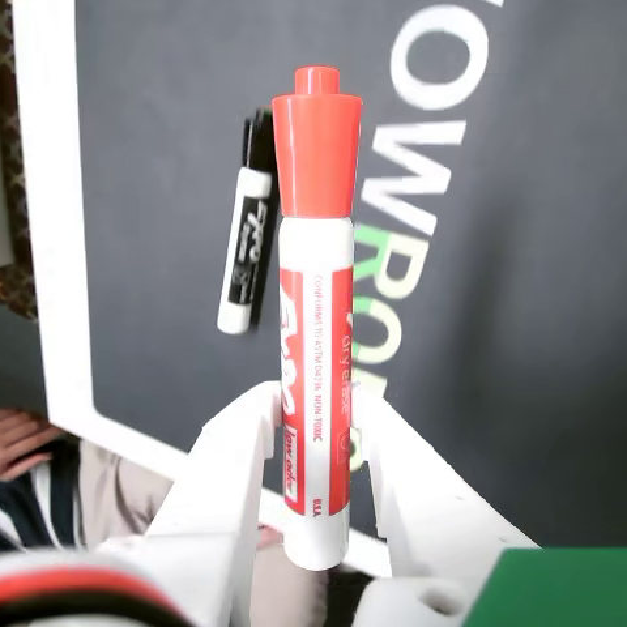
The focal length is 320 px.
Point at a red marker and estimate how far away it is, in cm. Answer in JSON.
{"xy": [316, 118], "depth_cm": 8.3}
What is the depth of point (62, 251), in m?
0.29
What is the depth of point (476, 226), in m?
0.18
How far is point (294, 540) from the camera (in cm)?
12.0
